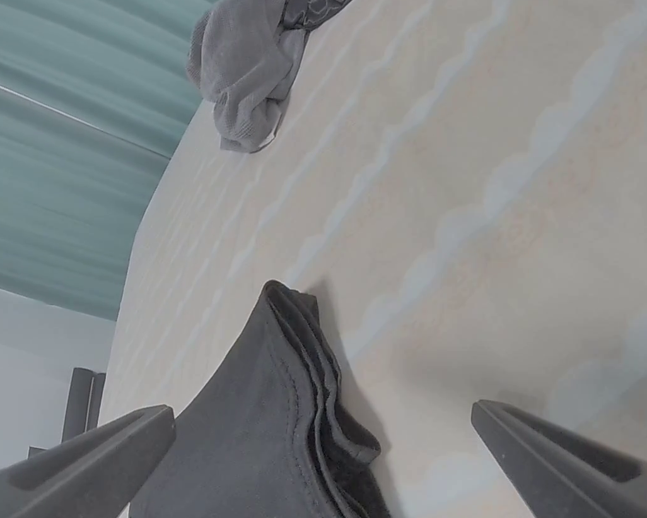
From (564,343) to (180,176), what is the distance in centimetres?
91.3

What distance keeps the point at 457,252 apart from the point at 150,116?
1732 mm

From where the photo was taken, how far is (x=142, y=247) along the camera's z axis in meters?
1.03

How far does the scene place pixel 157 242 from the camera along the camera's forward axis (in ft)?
2.55

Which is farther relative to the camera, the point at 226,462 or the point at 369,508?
the point at 226,462

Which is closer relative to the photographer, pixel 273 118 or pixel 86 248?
pixel 273 118

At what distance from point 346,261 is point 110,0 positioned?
1630mm

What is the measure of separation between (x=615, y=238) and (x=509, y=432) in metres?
0.07

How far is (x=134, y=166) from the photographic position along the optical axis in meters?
1.58

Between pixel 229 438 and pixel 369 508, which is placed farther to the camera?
pixel 229 438

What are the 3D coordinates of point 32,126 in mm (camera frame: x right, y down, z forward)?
(-1483, -666, 1234)

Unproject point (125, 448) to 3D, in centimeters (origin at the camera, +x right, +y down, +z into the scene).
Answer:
(-4.8, 4.7, 6.6)

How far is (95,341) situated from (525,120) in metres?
2.90

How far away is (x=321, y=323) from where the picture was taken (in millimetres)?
182

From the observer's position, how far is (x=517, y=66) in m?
0.12

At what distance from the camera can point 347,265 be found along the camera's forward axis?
181 millimetres

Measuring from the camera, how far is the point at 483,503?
8.8 centimetres

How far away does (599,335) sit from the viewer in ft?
0.26

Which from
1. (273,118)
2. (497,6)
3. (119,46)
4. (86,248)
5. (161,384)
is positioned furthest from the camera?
(86,248)

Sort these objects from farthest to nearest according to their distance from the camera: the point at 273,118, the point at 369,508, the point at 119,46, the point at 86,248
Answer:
the point at 86,248, the point at 119,46, the point at 273,118, the point at 369,508

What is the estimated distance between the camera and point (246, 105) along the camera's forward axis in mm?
310

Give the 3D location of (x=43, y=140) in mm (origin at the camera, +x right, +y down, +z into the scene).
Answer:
(-1457, -609, 1307)

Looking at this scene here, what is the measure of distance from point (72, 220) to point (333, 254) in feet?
7.14
